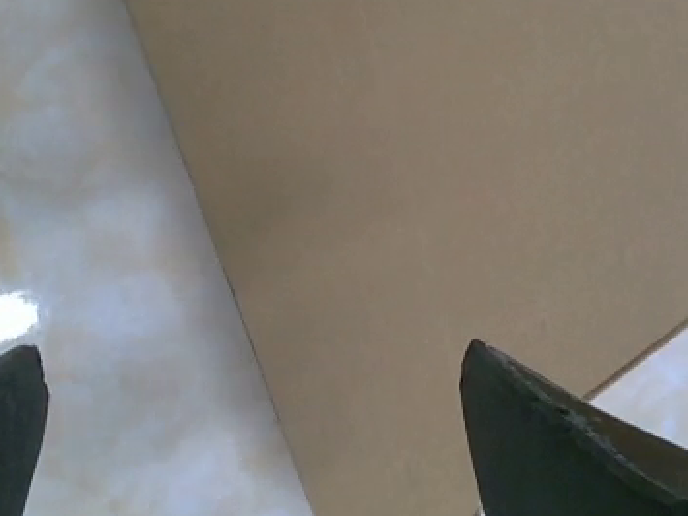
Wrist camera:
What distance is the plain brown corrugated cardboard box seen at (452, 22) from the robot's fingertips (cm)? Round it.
The gap is 12 cm.
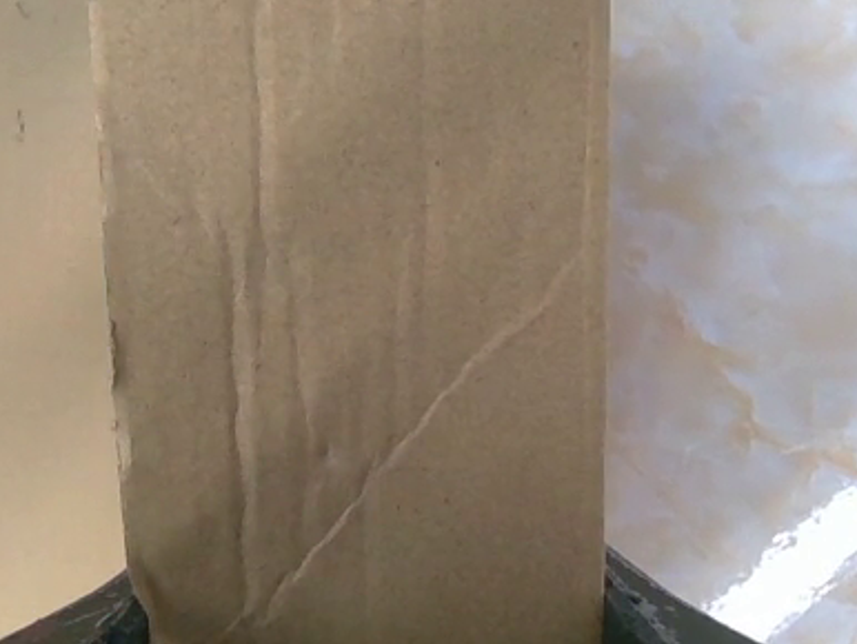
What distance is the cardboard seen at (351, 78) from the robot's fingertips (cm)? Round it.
The gap is 8 cm.
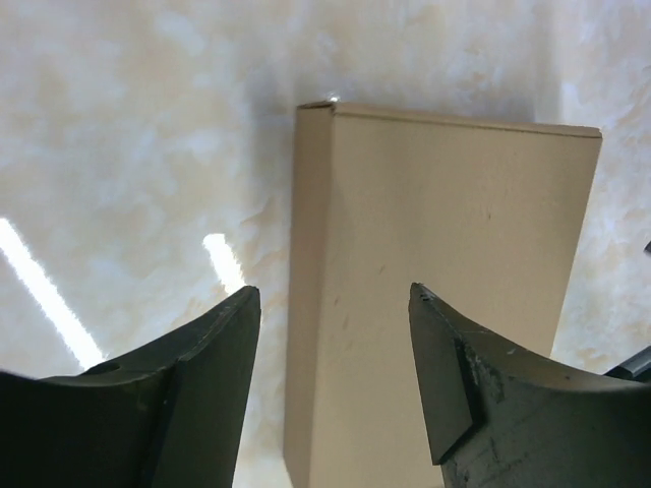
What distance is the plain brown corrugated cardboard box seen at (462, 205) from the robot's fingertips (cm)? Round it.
The gap is 11 cm.
